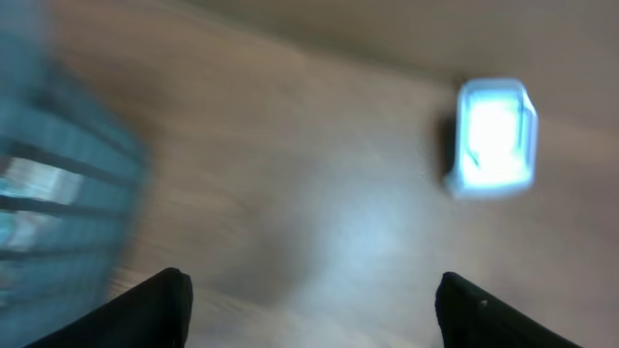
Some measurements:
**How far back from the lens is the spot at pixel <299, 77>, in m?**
0.486 metres

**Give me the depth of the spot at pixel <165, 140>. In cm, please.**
45.8 centimetres

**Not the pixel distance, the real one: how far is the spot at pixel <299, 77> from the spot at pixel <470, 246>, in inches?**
13.9 inches

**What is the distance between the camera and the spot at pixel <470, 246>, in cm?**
43.9 centimetres

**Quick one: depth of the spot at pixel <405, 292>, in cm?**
42.4 centimetres

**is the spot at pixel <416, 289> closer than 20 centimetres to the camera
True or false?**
False

